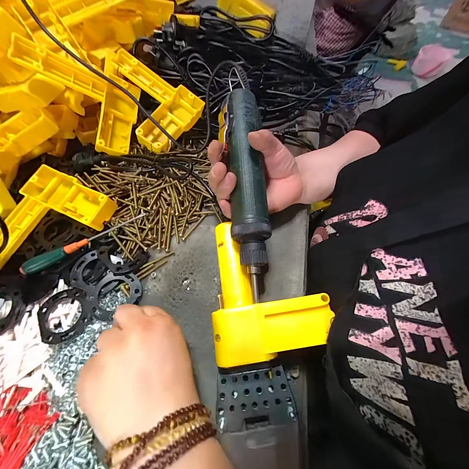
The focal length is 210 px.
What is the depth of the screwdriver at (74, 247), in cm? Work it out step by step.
Edges: (20, 266), (145, 215)
True size across the view ≈ 17.1 cm
Size in pixels = √((145 − 20)² + (266 − 215)²) = 135 px
Depth = focal length × true size / size in pixels = 210 × 17.1 / 135 = 26.6 cm
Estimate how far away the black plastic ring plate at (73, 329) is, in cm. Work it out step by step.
Edges: (63, 290), (63, 342)
True size across the view ≈ 5.9 cm
Size in pixels = 342 − 290 = 52 px
Depth = focal length × true size / size in pixels = 210 × 5.9 / 52 = 23.8 cm
